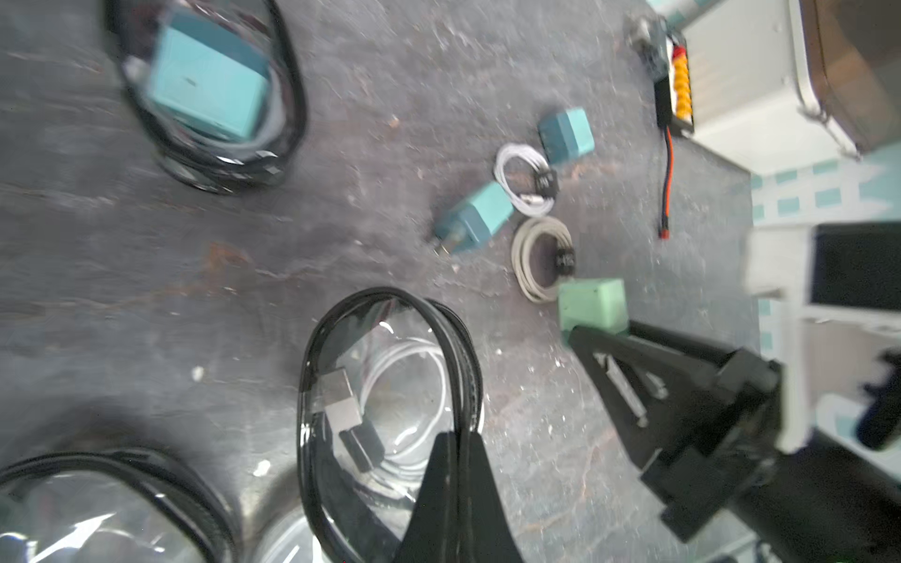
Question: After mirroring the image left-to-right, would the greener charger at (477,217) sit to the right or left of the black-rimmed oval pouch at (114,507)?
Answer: left

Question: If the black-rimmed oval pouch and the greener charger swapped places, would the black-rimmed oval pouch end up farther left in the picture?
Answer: no

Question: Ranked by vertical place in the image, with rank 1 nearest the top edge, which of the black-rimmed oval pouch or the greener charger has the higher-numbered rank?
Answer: the black-rimmed oval pouch

